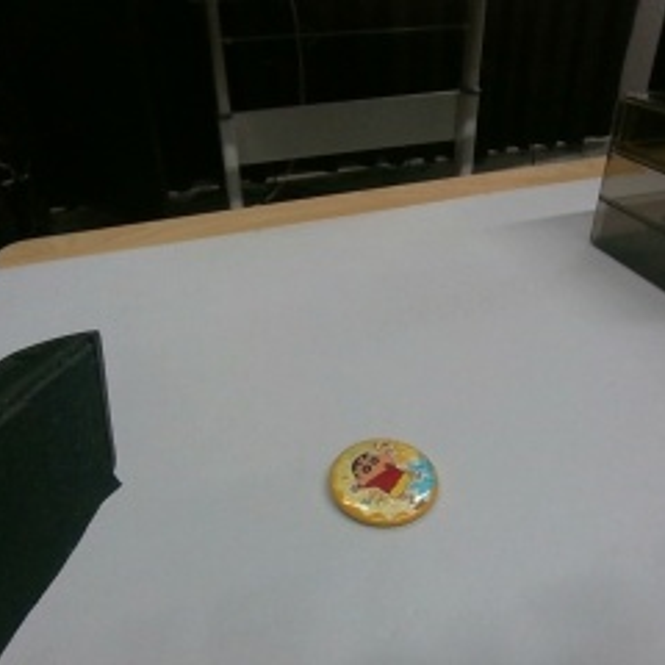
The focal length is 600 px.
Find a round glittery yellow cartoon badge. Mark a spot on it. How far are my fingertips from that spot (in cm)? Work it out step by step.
Where the fingertips would meet: pixel (400, 373), depth: about 11.4 cm
Round glittery yellow cartoon badge: pixel (383, 480), depth: about 24.3 cm
Ahead = object depth - fingertip depth = 24.3 - 11.4 = 12.9 cm
Right of the fingertips: about 0.4 cm
Down from the fingertips: about 5.2 cm
Total distance = sqrt(ahead^2 + right^2 + down^2) = sqrt(12.9^2 + 0.4^2 + 5.2^2) = 13.9 cm
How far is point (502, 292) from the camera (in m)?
0.38
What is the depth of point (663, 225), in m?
0.36
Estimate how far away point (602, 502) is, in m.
0.24
